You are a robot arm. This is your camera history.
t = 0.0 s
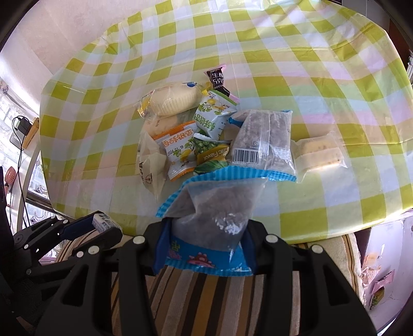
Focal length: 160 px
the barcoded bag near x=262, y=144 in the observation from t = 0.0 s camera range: 14.3 centimetres
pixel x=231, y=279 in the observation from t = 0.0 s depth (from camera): 11.3 centimetres
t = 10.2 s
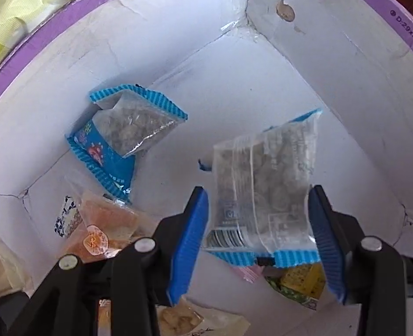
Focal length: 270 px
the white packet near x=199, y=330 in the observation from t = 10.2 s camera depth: 18.3 centimetres
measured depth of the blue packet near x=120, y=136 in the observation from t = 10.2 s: 18.1 centimetres
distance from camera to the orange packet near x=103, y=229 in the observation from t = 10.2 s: 16.6 centimetres
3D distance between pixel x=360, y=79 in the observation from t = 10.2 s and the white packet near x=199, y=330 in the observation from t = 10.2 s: 21.5 centimetres
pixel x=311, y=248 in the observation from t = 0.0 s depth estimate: 6.2 centimetres
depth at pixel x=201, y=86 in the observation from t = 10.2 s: 21.6 centimetres
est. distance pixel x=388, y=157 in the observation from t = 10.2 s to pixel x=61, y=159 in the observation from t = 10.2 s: 27.7 centimetres
